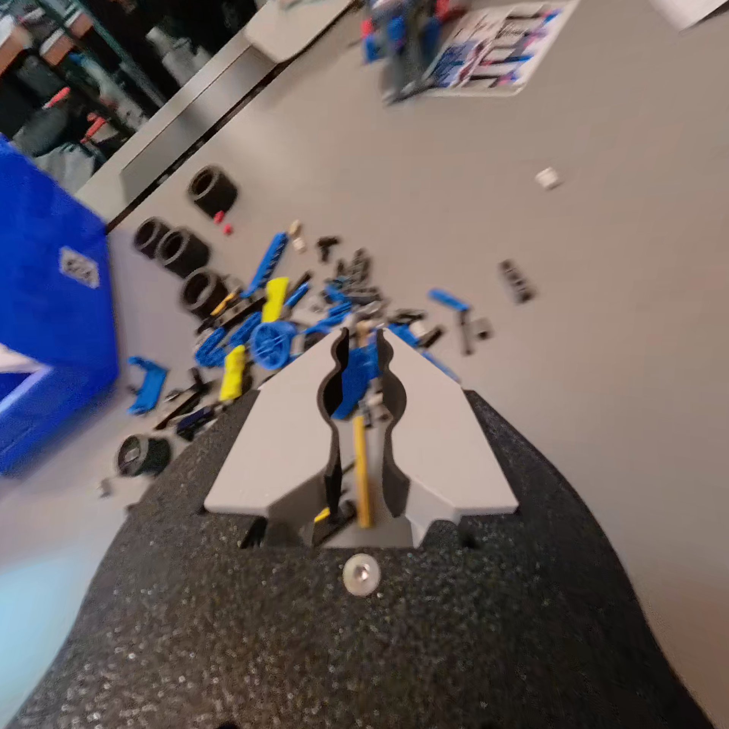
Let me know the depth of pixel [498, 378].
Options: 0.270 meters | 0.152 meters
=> 0.152 meters
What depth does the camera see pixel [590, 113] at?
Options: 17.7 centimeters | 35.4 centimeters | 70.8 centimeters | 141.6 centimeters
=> 17.7 centimeters
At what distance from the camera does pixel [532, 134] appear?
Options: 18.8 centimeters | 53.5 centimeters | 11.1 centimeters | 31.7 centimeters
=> 18.8 centimeters
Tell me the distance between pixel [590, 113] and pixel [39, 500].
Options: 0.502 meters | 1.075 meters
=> 0.502 meters
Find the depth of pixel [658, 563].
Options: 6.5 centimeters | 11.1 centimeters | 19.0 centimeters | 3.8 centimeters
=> 11.1 centimeters
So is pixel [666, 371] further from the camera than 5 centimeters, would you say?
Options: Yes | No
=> Yes
